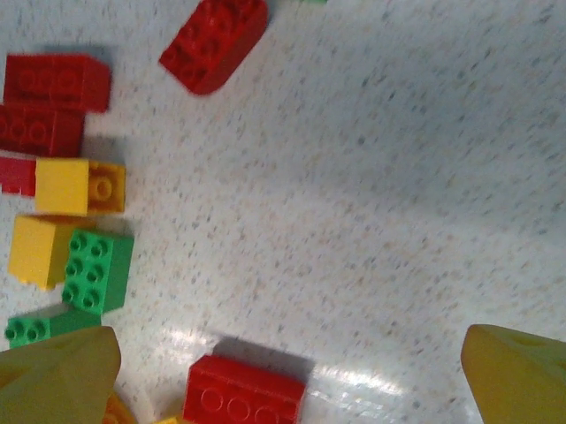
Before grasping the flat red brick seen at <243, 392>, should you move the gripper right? No
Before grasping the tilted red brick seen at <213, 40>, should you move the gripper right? No
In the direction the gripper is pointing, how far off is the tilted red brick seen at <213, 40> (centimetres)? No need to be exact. 14
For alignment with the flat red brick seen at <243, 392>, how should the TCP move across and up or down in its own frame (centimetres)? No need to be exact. left 2; down 10
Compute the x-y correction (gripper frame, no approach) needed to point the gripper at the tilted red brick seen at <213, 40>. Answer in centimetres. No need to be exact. left 4; up 8
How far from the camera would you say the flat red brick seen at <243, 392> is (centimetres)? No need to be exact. 19
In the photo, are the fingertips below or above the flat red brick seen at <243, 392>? Above
